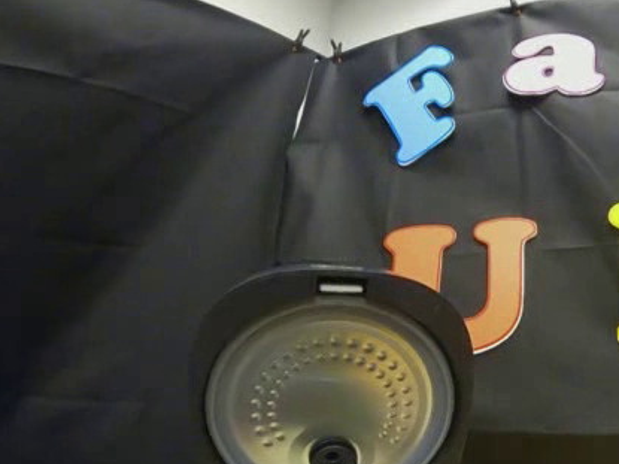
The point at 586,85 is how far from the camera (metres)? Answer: From the viewpoint of this photo, the point at 586,85 is 0.802 metres away.
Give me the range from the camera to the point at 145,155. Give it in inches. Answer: Seen from the camera, the point at 145,155 lies at a depth of 38.6 inches.
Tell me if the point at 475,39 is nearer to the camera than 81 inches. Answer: yes
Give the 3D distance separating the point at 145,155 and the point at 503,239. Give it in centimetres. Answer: The distance from the point at 145,155 to the point at 503,239 is 75.9 centimetres.
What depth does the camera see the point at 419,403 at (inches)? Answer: Seen from the camera, the point at 419,403 lies at a depth of 13.1 inches.
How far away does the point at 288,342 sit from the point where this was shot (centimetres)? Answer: The point at 288,342 sits 32.5 centimetres from the camera.
